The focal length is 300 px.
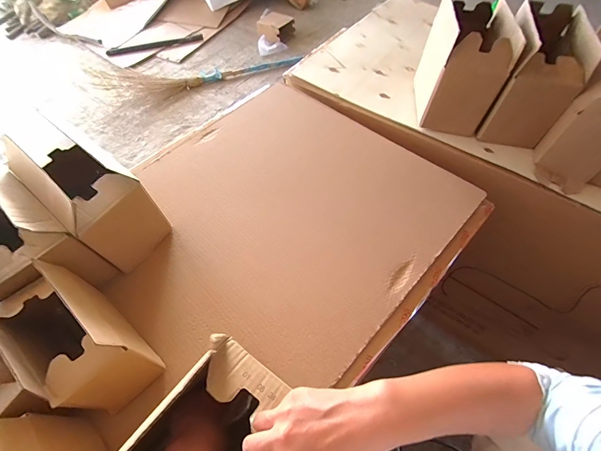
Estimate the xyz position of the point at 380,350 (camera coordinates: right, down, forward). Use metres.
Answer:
(0.135, 0.214, 0.515)

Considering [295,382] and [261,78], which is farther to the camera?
[261,78]

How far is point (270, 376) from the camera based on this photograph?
34.1 cm

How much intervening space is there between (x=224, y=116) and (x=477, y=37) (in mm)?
597

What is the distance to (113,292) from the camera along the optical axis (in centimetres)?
57.5

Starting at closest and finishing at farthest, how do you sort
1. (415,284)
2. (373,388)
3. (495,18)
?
(373,388)
(415,284)
(495,18)

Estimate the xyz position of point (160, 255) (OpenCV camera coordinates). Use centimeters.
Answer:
(-29.6, 6.3, 63.1)

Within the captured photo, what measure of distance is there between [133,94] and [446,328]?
2.362 m

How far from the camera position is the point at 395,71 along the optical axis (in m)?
0.954

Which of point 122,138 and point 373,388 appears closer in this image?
point 373,388

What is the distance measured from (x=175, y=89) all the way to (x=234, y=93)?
41.0cm

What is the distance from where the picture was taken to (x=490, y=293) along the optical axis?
0.992 m

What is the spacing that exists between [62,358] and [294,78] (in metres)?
0.886

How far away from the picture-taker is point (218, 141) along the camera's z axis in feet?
2.600

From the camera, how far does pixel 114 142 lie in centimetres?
192.3

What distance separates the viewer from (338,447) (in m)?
0.239

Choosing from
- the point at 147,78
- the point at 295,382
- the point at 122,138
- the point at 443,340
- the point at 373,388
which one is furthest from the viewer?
the point at 147,78

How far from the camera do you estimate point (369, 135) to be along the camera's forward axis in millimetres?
787

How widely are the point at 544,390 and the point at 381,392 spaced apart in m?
0.166

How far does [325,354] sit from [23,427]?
1.318 ft

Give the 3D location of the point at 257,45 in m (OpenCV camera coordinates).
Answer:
(-0.360, -1.472, 2.510)

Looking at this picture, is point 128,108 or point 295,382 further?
point 128,108

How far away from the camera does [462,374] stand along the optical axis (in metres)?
0.296
